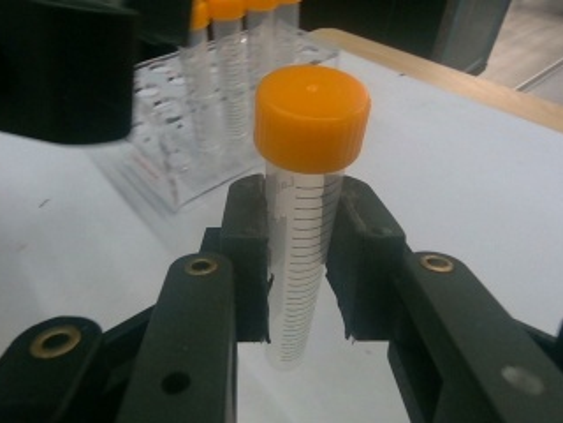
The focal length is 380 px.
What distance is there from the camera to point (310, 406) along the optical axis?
0.172 m

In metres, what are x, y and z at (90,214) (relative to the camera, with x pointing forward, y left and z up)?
(0.256, 0.130, -0.002)

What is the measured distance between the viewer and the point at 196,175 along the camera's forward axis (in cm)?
26.0

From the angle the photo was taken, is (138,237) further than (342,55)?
No

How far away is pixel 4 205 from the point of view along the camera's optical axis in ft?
0.857

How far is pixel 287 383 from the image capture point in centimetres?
17.9

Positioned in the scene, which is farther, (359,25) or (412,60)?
(359,25)

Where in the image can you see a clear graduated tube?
(303, 256)

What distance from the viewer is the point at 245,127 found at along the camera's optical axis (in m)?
0.273

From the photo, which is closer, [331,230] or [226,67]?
[331,230]

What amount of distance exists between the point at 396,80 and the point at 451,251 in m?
0.237

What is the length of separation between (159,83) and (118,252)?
0.115m

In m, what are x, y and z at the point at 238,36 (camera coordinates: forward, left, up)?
(0.226, 0.026, 0.104)

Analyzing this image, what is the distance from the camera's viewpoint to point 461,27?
145.6cm

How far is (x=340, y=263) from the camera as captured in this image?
8.2cm

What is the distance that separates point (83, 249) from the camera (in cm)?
23.4

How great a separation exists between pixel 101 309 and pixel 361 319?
17.3 centimetres

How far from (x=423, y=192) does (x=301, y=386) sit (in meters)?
0.166
